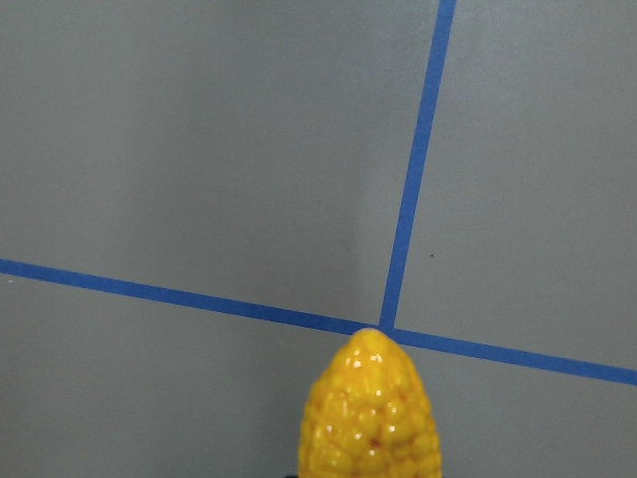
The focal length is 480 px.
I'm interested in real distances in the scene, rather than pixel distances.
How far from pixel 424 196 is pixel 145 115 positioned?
19.4cm

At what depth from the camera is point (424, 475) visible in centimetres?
14.9

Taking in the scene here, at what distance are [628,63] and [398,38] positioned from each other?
14.7 cm

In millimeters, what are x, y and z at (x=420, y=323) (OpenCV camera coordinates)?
(69, 57, 325)

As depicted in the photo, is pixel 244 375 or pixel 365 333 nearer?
pixel 365 333

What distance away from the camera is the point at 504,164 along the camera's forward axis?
313 millimetres

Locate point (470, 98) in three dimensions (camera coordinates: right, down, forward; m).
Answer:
(0.098, -0.091, 0.311)

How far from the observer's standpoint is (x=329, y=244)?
1.061 feet

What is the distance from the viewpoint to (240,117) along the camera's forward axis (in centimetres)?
32.0

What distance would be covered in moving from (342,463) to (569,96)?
0.274m

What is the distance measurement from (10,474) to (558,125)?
45.1 cm

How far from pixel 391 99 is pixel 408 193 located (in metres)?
0.062

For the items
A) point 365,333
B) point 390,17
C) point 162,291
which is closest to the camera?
point 365,333

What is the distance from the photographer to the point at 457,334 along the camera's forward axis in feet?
1.063

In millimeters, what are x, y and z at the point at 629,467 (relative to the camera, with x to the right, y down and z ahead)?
(213, 156, 325)

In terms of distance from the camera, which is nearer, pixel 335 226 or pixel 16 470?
pixel 335 226

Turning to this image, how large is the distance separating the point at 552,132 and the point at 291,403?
25.1cm

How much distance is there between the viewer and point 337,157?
0.318 m

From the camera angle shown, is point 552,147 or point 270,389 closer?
point 552,147

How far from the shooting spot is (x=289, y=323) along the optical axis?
1.079 ft

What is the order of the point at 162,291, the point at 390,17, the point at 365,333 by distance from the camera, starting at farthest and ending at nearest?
the point at 162,291
the point at 390,17
the point at 365,333

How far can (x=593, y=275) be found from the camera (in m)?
0.316

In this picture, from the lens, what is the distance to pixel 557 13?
30.3 centimetres
